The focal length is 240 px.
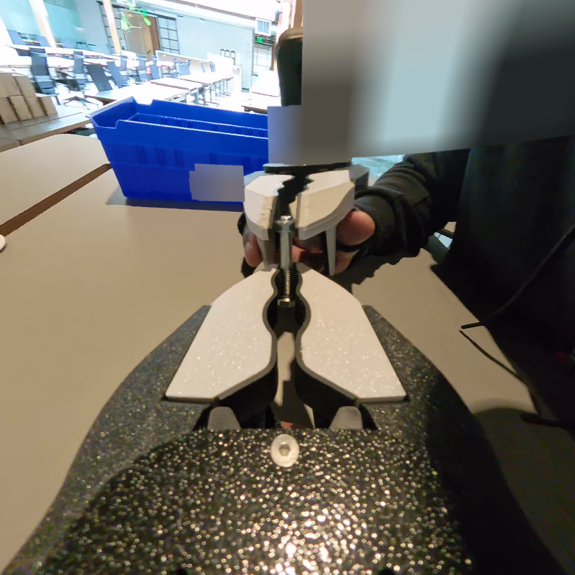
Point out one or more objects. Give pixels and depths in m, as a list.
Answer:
- threaded bolt (286, 258): 0.117 m
- blue bin (174, 155): 0.328 m
- tan tabletop (124, 280): 0.241 m
- nut (287, 302): 0.125 m

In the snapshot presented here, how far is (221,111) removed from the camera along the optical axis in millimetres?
458

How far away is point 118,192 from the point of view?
374mm

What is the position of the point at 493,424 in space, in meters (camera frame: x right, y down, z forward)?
(0.159, 0.106, 0.186)

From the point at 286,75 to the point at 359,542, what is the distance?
0.241 m

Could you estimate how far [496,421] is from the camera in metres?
0.188

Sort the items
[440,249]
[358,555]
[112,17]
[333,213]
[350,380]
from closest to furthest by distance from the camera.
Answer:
[358,555] < [350,380] < [333,213] < [440,249] < [112,17]

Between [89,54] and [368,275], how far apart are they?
22.566 feet

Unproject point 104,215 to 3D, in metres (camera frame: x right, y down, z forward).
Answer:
(-0.243, -0.095, 0.320)

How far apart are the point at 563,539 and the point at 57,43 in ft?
25.751

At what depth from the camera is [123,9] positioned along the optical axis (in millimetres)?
4688

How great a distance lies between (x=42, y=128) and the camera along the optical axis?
1784 millimetres

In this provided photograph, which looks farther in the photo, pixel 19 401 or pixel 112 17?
pixel 112 17

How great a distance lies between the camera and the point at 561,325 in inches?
8.89

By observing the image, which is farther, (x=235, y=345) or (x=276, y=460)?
(x=235, y=345)

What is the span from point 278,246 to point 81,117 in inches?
125.71

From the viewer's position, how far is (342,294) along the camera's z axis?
0.342 ft

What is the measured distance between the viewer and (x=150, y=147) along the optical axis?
317mm
